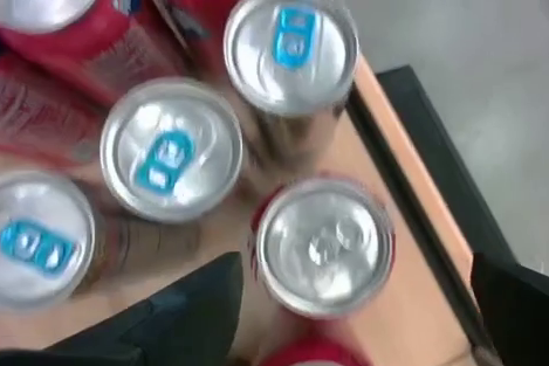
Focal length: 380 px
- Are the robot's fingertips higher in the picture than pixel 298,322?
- Yes.
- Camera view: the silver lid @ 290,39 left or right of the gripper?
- Left.
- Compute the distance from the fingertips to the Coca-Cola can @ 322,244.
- Around 4.7 cm.
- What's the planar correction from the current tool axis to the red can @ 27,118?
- Left by 16.5 cm / up by 3.0 cm.
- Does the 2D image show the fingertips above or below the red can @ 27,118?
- Below.
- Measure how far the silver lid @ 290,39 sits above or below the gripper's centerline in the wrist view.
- Up by 6.5 cm.
